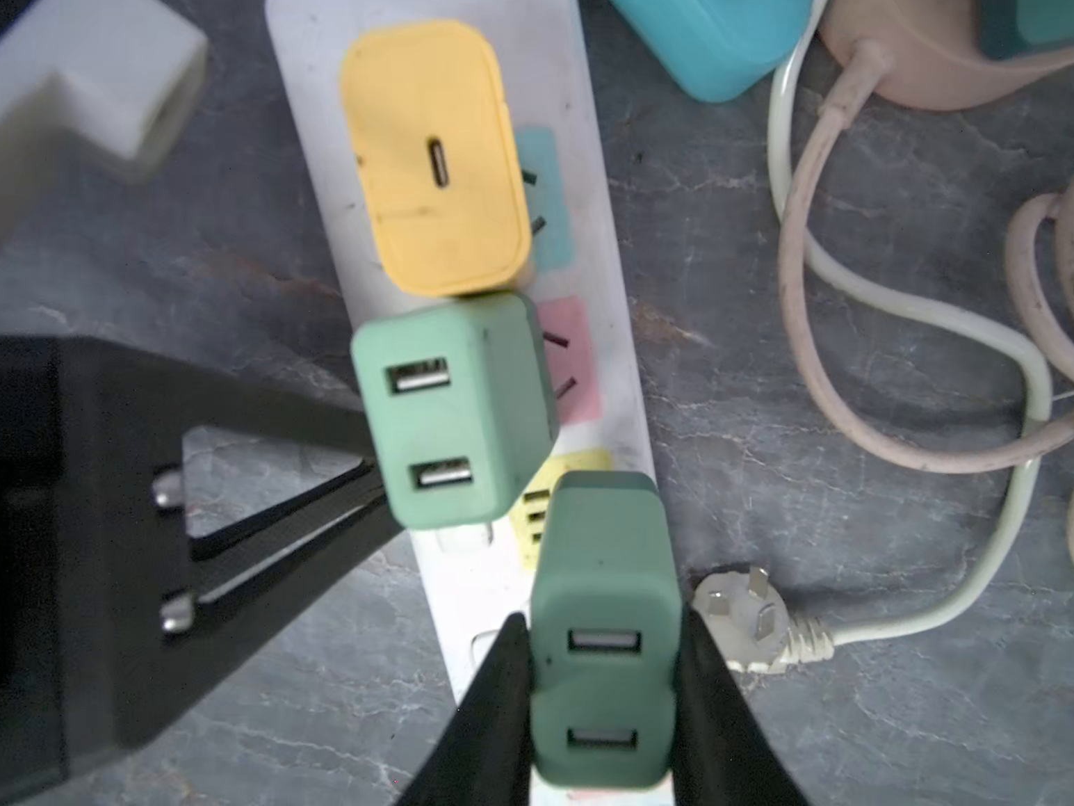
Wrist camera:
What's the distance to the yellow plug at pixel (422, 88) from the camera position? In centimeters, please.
Around 8.5 cm
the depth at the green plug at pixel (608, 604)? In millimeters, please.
Around 77 mm
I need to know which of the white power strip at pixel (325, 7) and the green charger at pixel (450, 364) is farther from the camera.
The white power strip
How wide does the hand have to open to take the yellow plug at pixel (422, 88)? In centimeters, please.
Around 2.9 cm
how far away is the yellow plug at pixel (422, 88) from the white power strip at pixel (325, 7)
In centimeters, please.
Around 7.5 cm
